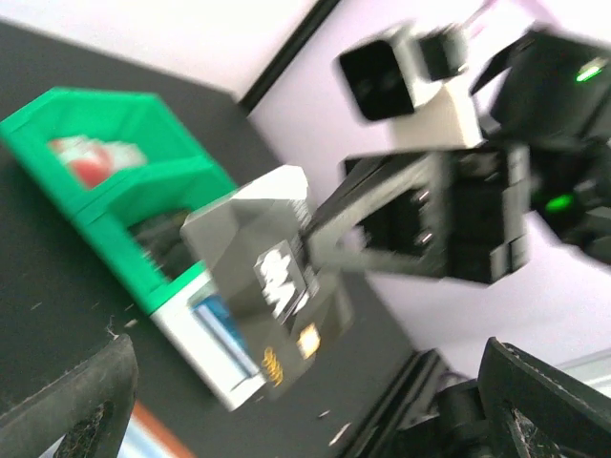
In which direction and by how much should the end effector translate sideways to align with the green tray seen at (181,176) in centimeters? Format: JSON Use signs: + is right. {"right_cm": -15.5}
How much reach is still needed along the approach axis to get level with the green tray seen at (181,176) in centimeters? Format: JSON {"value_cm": 35.7}
